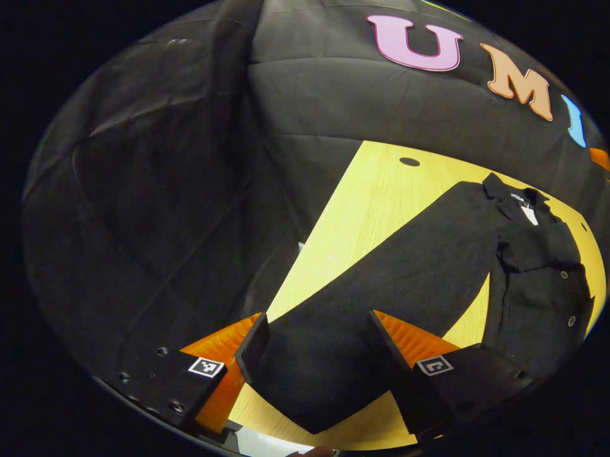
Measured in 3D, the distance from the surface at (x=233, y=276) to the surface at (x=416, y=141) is 757 mm.
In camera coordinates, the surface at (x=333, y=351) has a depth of 129 mm.
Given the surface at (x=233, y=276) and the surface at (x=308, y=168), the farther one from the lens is the surface at (x=308, y=168).
